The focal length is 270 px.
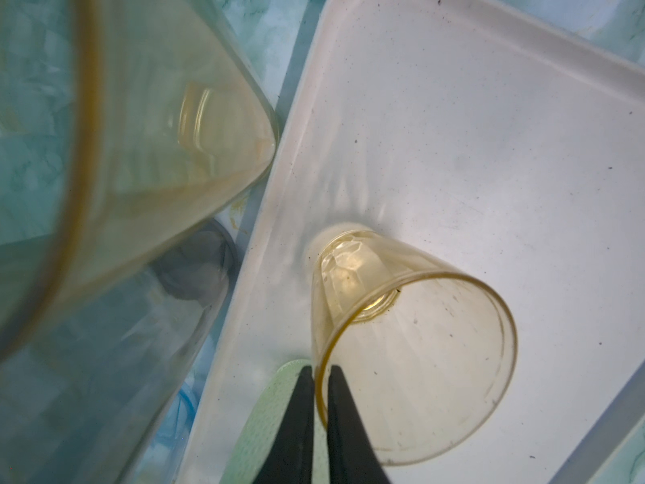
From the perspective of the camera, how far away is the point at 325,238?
0.17 metres

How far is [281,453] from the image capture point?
0.06 meters

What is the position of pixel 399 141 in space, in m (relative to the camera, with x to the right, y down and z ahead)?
(0.043, -0.052, 0.148)

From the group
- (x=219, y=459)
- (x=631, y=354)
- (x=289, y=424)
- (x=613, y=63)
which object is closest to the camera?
(x=289, y=424)

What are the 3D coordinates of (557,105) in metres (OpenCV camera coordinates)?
(0.123, -0.067, 0.139)

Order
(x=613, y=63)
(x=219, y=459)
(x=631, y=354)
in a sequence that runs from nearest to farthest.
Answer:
(x=613, y=63), (x=631, y=354), (x=219, y=459)

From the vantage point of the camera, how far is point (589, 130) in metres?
0.14

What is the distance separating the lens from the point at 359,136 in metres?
0.15

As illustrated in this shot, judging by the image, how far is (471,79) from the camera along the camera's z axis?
0.14 metres

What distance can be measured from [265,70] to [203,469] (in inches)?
10.96

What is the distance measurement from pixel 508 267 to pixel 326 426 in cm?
14.7

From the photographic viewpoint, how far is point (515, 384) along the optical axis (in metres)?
0.19

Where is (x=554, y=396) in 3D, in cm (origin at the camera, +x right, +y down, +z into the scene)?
(15.7, 9.8, 19.2)

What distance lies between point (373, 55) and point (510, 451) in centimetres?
26.7

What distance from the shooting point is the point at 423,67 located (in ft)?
0.45

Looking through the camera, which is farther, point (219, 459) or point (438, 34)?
point (219, 459)

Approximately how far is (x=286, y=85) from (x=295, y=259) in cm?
9.5

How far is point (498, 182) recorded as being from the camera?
0.499ft

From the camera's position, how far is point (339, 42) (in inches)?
5.32

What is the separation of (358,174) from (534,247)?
0.364ft

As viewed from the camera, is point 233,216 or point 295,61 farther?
point 233,216

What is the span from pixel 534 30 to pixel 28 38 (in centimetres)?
26.8

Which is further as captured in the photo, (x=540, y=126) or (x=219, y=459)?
(x=219, y=459)
